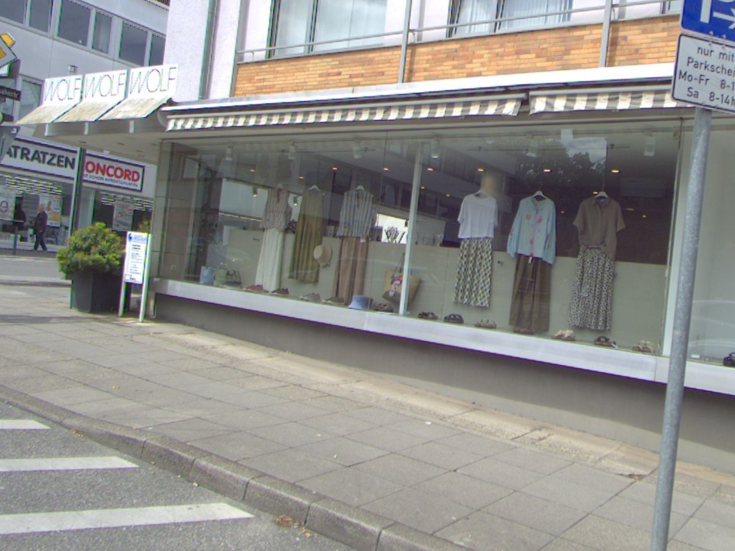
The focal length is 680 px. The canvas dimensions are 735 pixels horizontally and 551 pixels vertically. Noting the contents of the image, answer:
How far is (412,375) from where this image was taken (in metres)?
7.50

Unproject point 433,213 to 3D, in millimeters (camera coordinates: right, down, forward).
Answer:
(1663, -1486, 16878)

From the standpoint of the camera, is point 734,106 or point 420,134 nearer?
point 734,106

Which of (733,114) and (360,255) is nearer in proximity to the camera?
(733,114)

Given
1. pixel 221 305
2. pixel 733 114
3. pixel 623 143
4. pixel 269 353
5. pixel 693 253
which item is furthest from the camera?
pixel 221 305

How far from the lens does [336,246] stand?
30.3 ft

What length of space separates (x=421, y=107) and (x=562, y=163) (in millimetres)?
2230

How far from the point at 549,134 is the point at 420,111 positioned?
4.29 ft

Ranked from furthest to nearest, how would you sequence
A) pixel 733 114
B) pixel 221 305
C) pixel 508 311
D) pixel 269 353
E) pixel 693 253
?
pixel 221 305, pixel 269 353, pixel 508 311, pixel 693 253, pixel 733 114

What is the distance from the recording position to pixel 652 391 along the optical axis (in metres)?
5.68

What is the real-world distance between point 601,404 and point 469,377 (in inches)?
57.8

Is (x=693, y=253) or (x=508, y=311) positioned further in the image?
(x=508, y=311)

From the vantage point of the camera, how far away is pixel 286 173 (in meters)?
12.5

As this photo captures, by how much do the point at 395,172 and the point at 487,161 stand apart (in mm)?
2227

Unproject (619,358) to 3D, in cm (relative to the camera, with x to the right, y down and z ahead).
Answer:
(219, 70, 571)

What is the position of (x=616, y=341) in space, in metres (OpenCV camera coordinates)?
(2.51, 0.65, 6.63)

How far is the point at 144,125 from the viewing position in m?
10.2

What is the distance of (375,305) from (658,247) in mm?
9132

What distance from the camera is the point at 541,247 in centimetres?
717

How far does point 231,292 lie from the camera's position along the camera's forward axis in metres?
9.30

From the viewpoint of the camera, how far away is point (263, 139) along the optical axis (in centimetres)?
935

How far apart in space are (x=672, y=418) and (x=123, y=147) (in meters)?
9.79

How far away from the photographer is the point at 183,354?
8.20m
